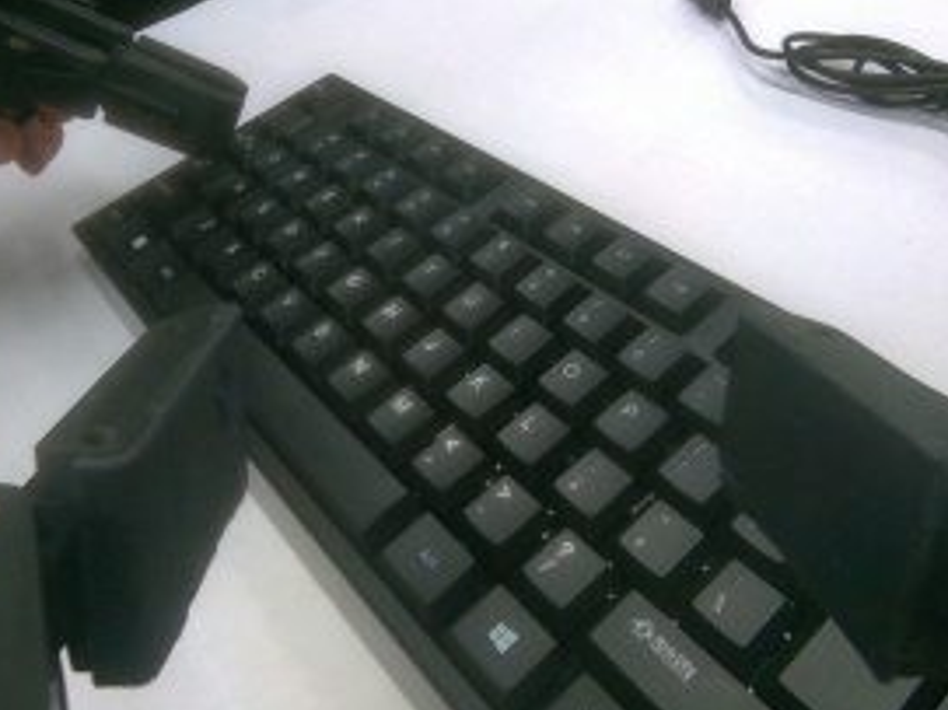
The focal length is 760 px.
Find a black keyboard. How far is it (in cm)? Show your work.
Position in the image: (491, 379)
Edge pixels: (357, 586), (739, 287)
Span in the image = √((739 − 357)² + (586 − 287)²) = 485 px
True span ≈ 12.7 cm
Distance = focal length × true span / span in the image = 760 × 12.7 / 485 = 19.9 cm
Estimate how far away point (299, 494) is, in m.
0.19
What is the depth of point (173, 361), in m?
0.08
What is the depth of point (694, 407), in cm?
18.0
